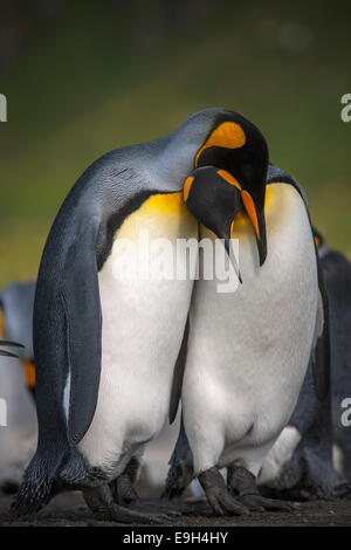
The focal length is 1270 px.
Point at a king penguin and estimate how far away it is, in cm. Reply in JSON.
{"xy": [112, 320], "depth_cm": 236.5}
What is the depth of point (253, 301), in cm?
243.7
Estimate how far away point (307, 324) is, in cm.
252.5
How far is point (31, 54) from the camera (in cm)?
312.4
